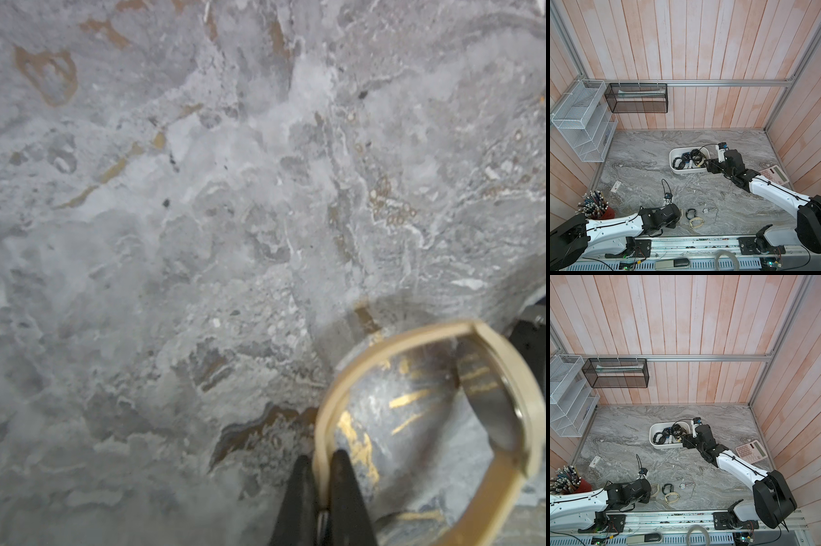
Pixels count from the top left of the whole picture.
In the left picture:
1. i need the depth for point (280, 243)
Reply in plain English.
I'd estimate 10.0 cm.
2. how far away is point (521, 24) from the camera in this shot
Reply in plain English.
I'd estimate 10.8 cm.
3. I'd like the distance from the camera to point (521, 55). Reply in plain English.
I'd say 10.8 cm.
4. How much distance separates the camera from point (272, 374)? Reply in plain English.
Its depth is about 9.8 cm.
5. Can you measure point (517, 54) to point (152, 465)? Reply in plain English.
17.5 cm or so.
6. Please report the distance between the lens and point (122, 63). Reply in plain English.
10.0 cm.
